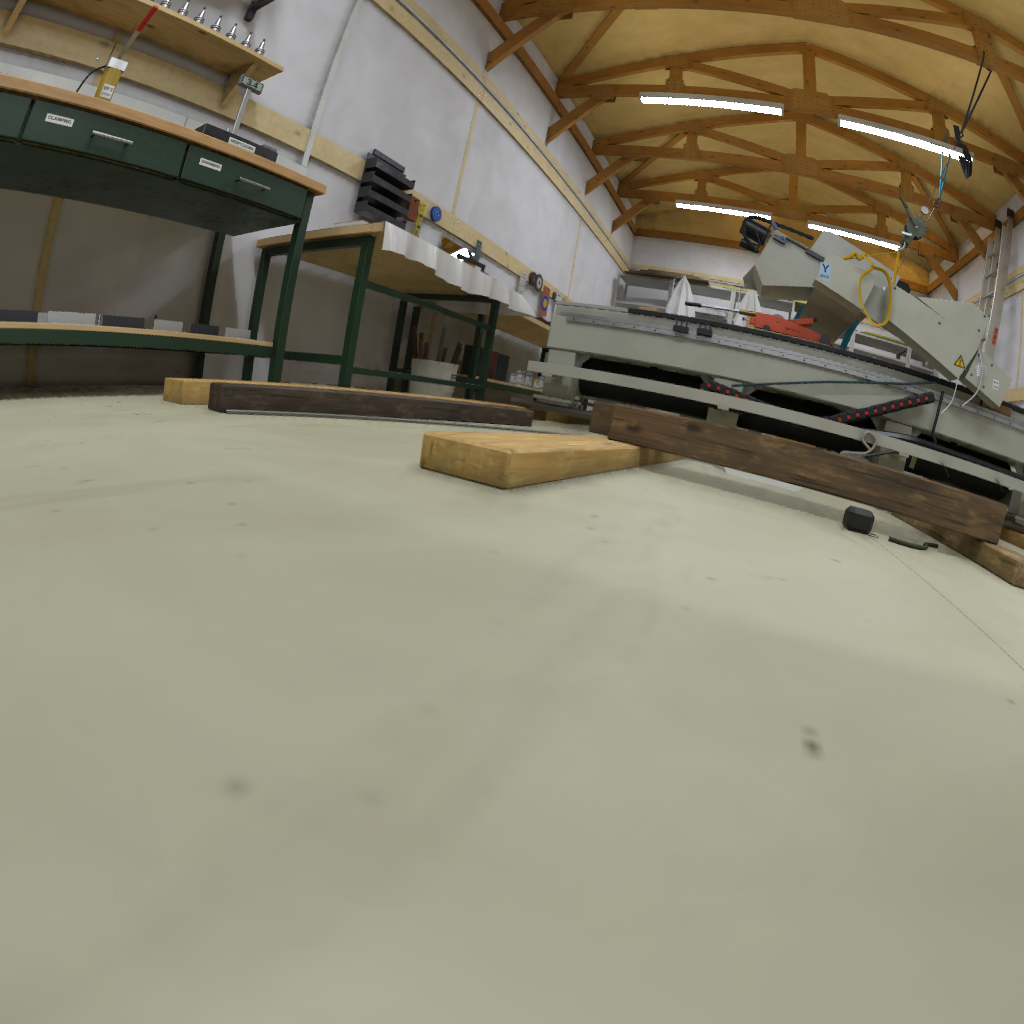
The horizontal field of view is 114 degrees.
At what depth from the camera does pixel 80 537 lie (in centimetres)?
28.9

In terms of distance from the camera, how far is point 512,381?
3.931 m

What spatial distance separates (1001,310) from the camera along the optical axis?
3.357 m

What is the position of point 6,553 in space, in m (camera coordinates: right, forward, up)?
(-0.349, 0.231, -0.029)

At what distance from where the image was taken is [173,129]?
1003 mm

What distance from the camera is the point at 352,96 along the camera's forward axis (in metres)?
2.235

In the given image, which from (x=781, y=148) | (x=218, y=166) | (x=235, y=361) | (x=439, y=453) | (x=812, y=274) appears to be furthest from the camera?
(x=781, y=148)

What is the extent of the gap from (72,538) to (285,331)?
5.647ft

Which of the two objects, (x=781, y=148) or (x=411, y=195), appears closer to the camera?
(x=411, y=195)

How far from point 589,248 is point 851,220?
471.9 cm

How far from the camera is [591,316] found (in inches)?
110.10

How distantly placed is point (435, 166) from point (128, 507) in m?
3.730

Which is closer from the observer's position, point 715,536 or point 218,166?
point 715,536

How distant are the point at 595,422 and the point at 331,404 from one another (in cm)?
82.1

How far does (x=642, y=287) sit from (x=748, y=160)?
11.580ft

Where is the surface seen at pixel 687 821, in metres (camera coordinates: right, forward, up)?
(0.066, 0.160, -0.116)

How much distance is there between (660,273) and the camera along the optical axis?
7109mm

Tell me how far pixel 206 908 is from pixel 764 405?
268.0cm

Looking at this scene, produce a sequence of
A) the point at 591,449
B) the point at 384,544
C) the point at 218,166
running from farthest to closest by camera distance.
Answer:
the point at 218,166 → the point at 591,449 → the point at 384,544

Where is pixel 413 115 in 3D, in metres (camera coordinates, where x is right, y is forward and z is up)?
(-0.672, 2.727, 2.703)

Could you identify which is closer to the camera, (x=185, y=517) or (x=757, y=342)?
(x=185, y=517)

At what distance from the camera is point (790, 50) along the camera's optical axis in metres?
3.141

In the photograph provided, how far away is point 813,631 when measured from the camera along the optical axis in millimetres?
368
